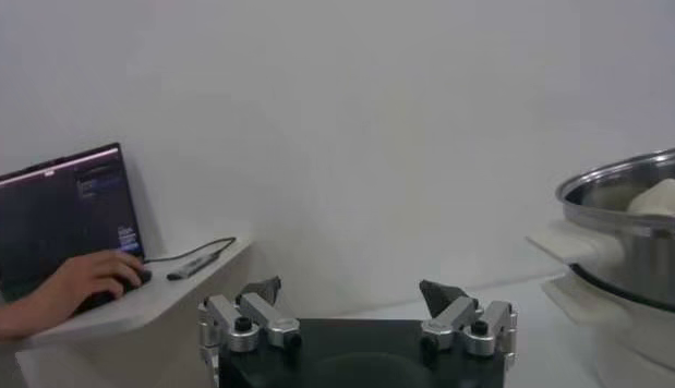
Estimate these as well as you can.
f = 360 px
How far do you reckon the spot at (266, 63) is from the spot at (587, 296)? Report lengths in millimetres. Around 619 mm, point to point.
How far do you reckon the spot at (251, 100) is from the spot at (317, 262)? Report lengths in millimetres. Around 346 mm, point to point.
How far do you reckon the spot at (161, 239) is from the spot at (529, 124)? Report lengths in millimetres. Around 769 mm, point to point.
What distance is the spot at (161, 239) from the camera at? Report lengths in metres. Estimated at 0.779 m.
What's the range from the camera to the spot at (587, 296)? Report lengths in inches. The camera is 12.9 in from the spot at (587, 296).
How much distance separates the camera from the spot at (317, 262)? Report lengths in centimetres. Estimated at 72.9 cm.
